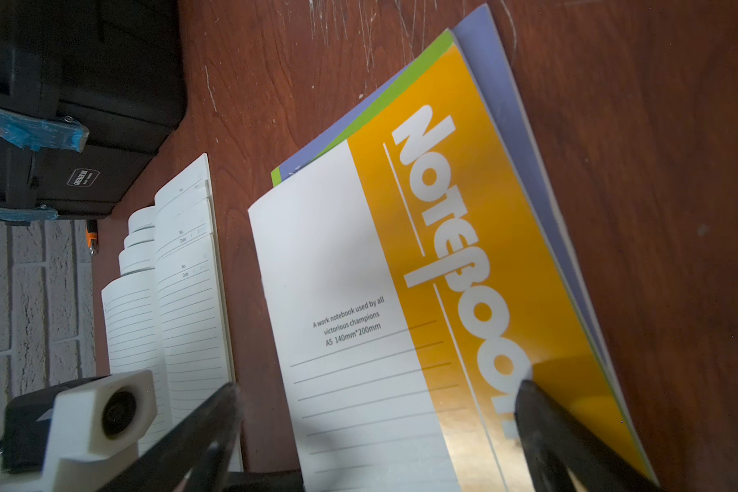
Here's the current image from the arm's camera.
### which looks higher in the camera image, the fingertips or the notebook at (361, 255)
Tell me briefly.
The notebook at (361, 255) is higher in the camera image.

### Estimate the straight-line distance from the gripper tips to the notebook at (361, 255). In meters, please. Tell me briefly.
Distance from the claw tips to the notebook at (361, 255) is estimated at 0.065 meters.

